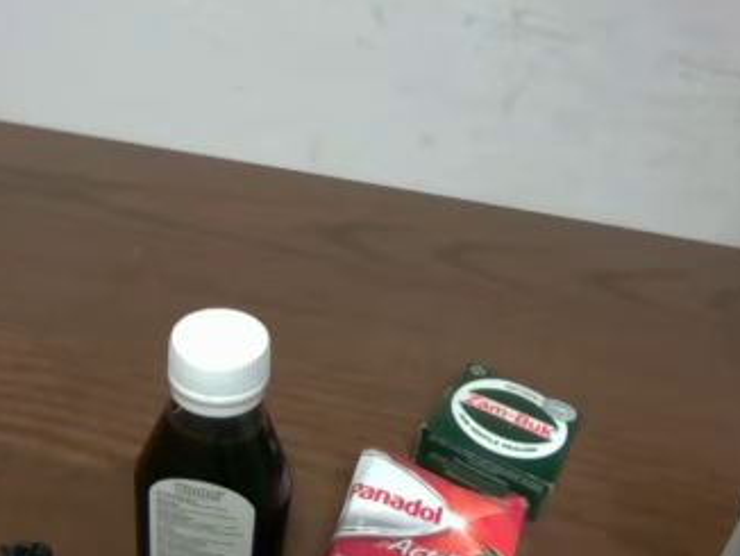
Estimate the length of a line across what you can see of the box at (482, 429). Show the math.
Physical size ≈ 6.0 cm
Edges: (438, 408), (561, 467)
Size in pixels = √((561 − 438)² + (467 − 408)²) = 136 px
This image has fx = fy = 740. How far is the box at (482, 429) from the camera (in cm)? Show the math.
Depth = focal length × physical size ÷ size in pixels = 740 × 6.0 ÷ 136 = 32.6 cm
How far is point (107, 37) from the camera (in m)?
0.562
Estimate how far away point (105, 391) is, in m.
0.354
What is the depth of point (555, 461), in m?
0.327
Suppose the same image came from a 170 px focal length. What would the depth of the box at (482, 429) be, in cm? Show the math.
Depth = focal length × physical size ÷ size in pixels = 170 × 6.0 ÷ 136 = 7.5 cm
